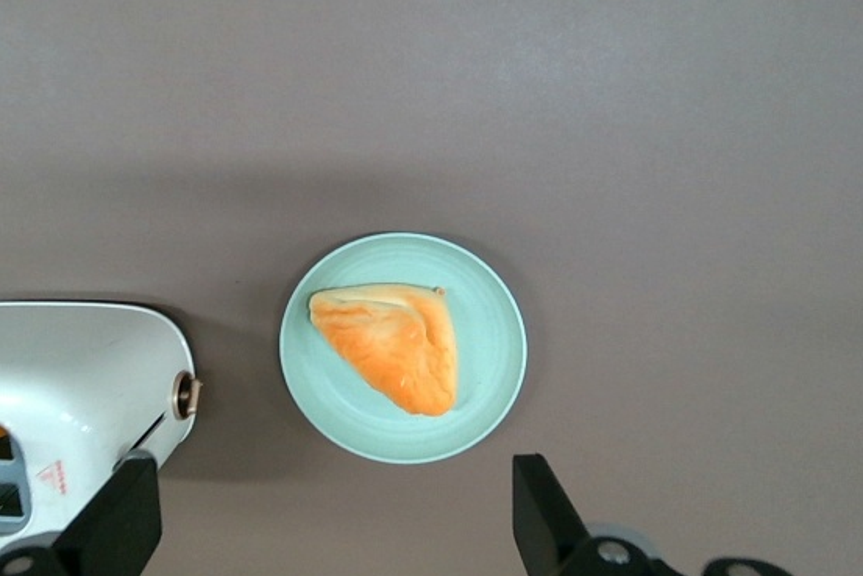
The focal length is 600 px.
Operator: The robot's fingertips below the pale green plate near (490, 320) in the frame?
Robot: yes
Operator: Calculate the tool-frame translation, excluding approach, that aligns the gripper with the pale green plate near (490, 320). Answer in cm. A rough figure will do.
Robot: 10 centimeters to the right, 5 centimeters down
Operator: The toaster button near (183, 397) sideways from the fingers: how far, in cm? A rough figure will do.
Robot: 15 centimeters to the left
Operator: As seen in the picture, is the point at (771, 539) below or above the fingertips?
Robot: below
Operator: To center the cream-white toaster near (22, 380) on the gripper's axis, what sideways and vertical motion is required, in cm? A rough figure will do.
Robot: 22 centimeters to the left, 6 centimeters down
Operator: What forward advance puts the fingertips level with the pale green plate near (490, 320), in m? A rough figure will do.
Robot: 0.33 meters
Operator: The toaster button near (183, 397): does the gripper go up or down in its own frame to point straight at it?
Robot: down
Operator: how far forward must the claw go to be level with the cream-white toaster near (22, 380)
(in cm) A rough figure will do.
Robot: 22 centimeters
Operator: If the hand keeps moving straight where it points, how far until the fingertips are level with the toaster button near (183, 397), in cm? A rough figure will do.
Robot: 32 centimeters
